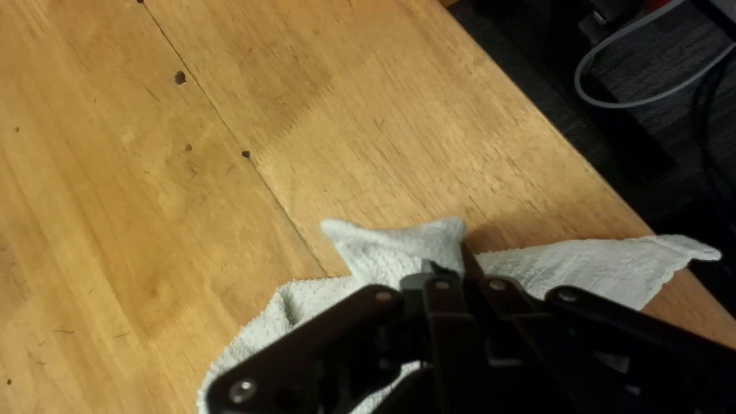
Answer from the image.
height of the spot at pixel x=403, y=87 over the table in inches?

Approx. 0.0 inches.

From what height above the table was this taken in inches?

Approx. 8.7 inches.

